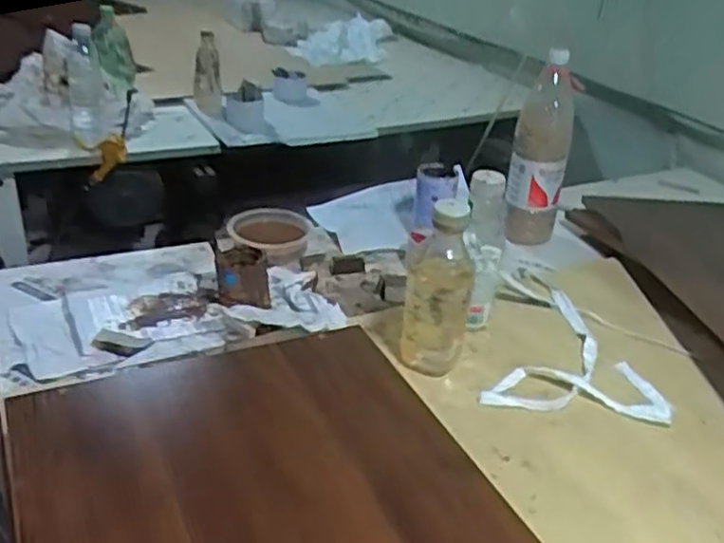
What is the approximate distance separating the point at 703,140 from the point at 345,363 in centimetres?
116.8

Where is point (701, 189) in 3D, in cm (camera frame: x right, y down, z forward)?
(67.8, -16.4, 141.9)

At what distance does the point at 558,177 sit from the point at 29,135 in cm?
95.5

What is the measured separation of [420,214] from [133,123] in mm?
614

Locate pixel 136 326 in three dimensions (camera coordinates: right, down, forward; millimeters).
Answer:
(-279, 67, 879)

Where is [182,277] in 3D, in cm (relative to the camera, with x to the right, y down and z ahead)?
(-24.6, 0.8, 97.8)

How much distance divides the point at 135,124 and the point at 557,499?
3.586ft

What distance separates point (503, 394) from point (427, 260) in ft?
0.59

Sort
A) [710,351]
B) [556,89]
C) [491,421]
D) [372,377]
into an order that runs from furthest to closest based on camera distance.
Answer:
[556,89] > [710,351] > [491,421] > [372,377]

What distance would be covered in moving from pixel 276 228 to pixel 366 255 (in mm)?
146

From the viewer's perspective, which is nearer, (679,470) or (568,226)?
(679,470)

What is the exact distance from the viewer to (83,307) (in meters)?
0.91

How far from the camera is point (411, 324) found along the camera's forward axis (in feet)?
2.67

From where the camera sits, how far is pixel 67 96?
4.505ft

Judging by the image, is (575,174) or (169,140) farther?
(575,174)

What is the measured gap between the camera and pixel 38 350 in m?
0.81

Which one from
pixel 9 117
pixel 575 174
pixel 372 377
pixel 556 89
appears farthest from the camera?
pixel 575 174

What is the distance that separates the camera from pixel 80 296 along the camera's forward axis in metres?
0.93

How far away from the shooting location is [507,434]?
76.7 centimetres

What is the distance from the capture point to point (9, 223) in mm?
1292

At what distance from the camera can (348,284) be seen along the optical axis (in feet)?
3.37

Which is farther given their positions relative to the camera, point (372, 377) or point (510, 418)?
point (510, 418)

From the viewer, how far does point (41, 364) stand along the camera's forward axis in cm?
79.5
